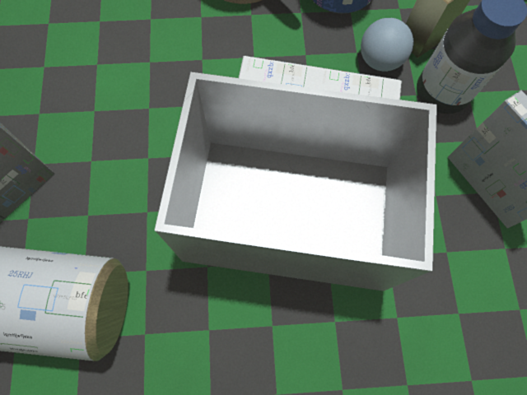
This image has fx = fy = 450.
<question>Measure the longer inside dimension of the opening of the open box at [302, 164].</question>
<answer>0.145 metres</answer>
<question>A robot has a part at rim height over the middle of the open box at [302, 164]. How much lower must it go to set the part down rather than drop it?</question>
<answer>0.093 metres</answer>
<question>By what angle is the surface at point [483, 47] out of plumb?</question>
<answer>30 degrees</answer>
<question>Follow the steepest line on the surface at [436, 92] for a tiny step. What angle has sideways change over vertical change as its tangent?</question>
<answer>0 degrees</answer>
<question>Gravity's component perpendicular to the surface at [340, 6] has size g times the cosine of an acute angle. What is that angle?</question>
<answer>90 degrees</answer>
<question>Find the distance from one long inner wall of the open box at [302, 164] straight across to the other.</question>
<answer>0.095 metres</answer>
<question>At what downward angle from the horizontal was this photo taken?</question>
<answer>72 degrees</answer>
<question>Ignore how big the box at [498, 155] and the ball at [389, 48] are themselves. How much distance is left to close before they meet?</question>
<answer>0.084 metres</answer>
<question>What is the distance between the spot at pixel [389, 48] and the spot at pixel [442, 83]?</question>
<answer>0.051 metres</answer>
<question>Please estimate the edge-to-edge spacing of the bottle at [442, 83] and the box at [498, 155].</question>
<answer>0.033 metres</answer>
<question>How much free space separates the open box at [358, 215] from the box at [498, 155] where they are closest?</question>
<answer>0.048 metres</answer>
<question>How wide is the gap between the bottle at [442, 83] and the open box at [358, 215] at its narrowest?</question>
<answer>0.065 metres</answer>
